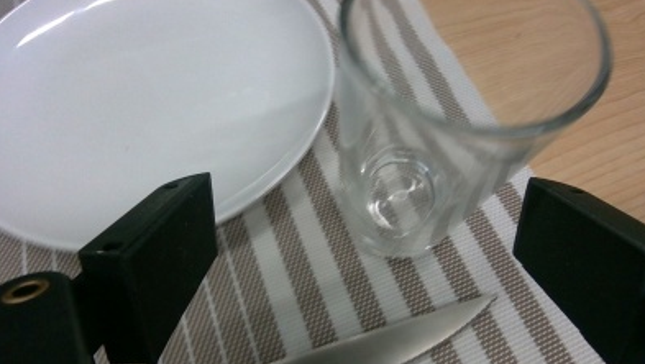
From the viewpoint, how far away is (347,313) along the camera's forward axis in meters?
0.16

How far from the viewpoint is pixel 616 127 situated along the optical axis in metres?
0.20

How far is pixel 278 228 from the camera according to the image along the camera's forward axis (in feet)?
0.57

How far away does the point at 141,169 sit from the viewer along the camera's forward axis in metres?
0.18

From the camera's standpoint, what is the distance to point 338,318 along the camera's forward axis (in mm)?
156

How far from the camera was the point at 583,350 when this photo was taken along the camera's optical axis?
0.15 m

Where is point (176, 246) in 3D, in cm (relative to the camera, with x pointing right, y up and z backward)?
(-3.1, -1.4, -7.8)

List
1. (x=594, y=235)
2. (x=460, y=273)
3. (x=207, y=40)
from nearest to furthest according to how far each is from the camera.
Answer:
1. (x=594, y=235)
2. (x=460, y=273)
3. (x=207, y=40)

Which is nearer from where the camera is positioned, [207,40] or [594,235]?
[594,235]

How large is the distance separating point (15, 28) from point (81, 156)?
99 mm

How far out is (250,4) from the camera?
233 millimetres

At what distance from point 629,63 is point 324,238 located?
22.6cm

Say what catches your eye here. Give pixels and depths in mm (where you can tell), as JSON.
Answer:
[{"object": "glass", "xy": [445, 141]}, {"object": "white plate", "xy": [150, 92], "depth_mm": 209}, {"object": "grey-and-white striped placemat", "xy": [314, 273], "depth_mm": 165}, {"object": "knife", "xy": [379, 346], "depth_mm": 146}]

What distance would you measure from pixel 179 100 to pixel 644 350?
0.706 ft

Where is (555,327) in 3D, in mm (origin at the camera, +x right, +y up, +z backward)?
(103, -64, -153)

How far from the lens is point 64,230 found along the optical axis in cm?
15.8

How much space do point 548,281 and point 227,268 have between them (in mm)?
130

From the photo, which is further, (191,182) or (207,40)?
(207,40)
